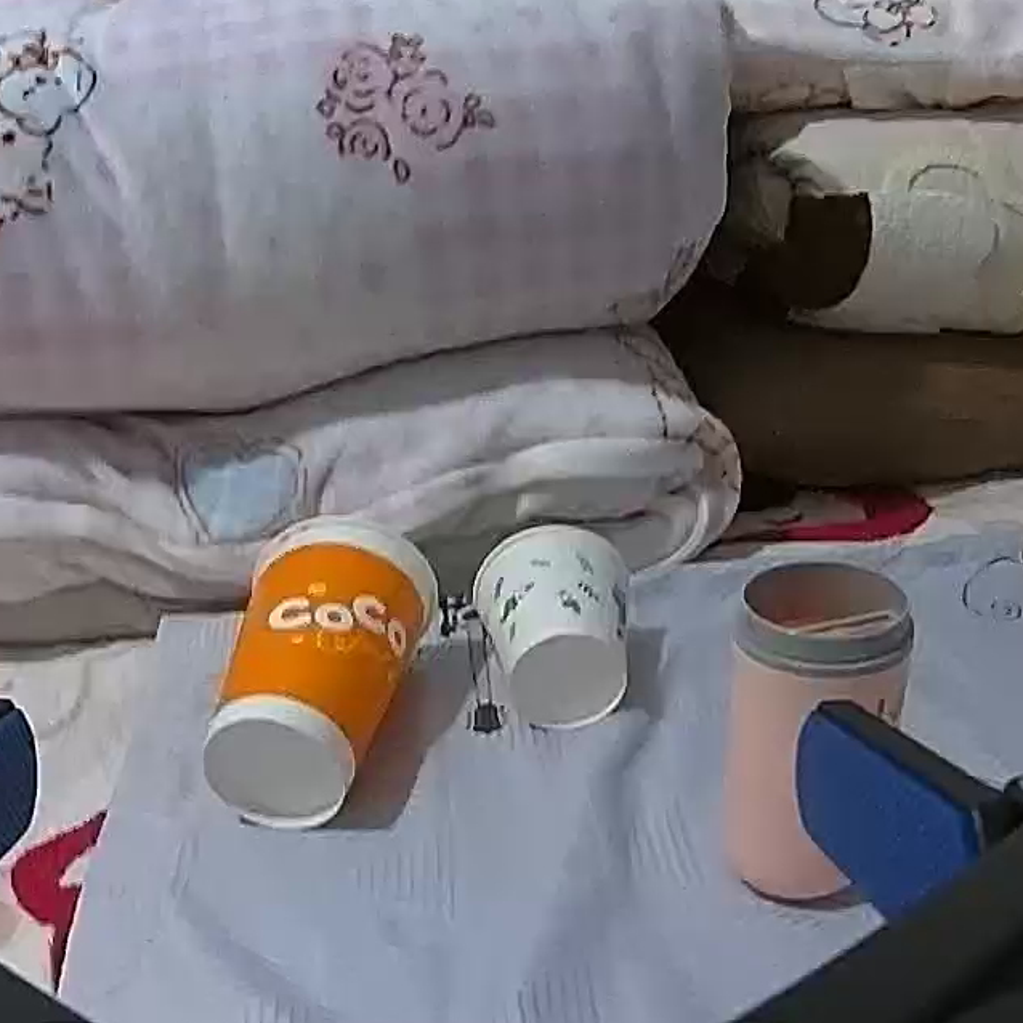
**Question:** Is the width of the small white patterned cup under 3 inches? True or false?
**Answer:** true

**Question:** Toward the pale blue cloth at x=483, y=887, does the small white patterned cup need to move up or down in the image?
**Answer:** down

